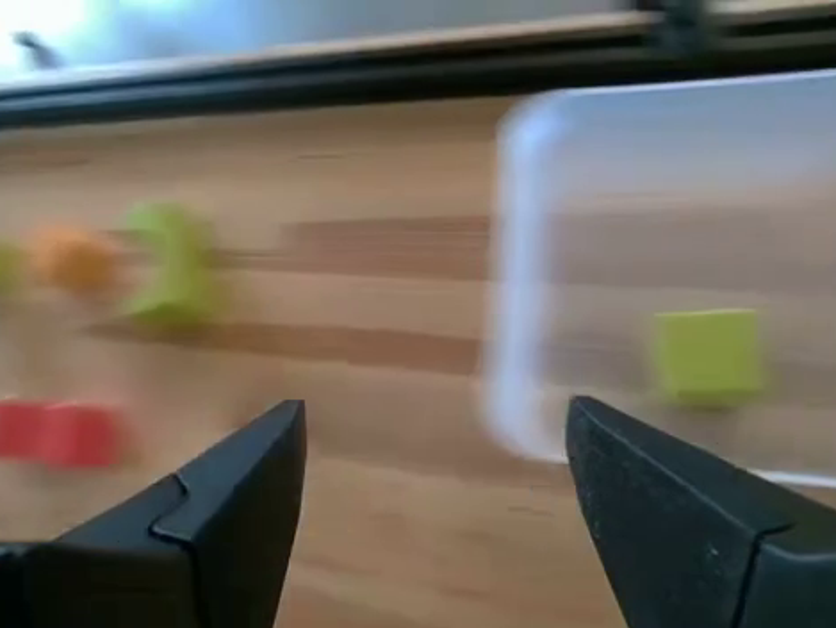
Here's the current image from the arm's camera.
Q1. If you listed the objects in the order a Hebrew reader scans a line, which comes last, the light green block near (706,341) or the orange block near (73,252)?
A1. the orange block

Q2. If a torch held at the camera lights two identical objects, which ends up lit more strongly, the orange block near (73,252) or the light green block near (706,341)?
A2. the light green block

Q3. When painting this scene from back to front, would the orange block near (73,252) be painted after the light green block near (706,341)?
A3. no

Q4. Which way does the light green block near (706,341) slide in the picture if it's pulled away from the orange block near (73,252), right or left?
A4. right

